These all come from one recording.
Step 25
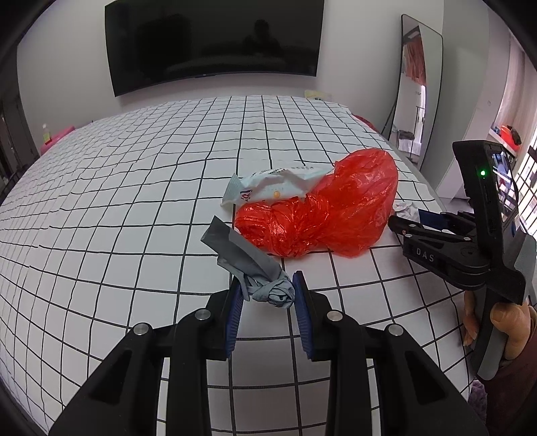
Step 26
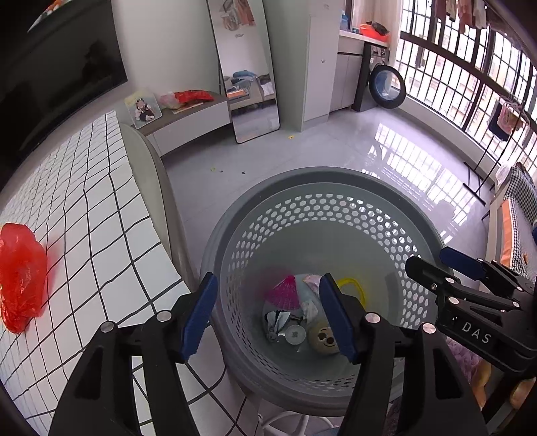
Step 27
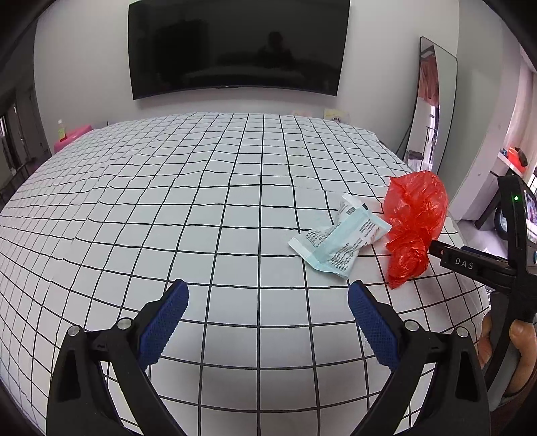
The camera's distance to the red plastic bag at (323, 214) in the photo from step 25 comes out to 163 mm.
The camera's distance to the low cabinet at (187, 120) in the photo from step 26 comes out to 1102 mm.
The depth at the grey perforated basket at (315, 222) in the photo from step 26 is 303 mm.
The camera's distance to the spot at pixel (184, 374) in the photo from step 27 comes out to 126 mm.
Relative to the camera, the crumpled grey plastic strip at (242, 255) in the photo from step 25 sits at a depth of 113 mm.
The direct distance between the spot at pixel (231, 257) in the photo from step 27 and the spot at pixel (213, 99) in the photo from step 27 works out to 1331 mm.
